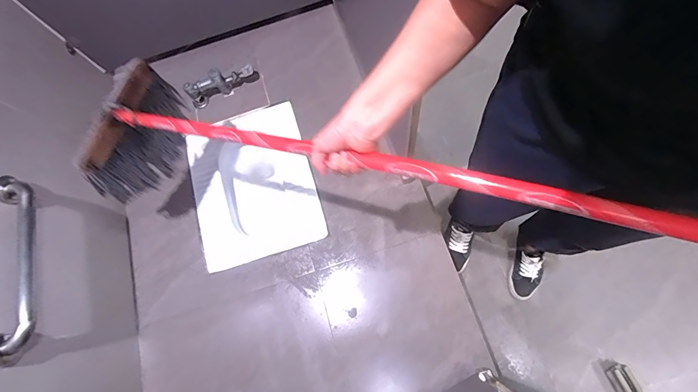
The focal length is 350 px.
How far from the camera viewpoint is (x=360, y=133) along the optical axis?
45.6cm

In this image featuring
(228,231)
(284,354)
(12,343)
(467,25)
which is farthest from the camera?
(228,231)

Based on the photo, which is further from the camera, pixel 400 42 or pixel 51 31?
pixel 51 31

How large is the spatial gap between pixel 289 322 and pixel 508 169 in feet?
2.553

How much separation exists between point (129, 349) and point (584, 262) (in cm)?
144.3

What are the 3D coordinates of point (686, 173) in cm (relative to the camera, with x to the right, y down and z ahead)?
(32.0, -2.1, 32.7)

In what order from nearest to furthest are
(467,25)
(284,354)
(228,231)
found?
(467,25) < (284,354) < (228,231)

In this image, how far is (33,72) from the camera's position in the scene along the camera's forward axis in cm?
116.1

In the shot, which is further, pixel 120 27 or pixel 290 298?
pixel 120 27

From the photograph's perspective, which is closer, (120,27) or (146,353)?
(146,353)

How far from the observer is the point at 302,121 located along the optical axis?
1323mm

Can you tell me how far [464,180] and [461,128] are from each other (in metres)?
0.915

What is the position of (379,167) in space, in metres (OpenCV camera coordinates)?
(0.043, -0.040, 0.481)

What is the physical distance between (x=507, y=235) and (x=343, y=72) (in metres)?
0.861

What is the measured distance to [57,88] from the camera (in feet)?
4.131

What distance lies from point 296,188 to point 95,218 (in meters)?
0.622

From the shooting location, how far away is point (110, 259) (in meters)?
1.094

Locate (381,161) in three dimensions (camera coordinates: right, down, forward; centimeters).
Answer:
(4.6, -4.9, 48.2)

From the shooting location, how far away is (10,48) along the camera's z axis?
105.9 cm

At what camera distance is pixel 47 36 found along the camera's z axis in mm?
1144

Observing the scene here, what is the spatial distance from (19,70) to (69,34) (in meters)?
0.191

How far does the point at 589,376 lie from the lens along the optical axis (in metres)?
1.044

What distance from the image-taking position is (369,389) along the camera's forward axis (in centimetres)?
97.2
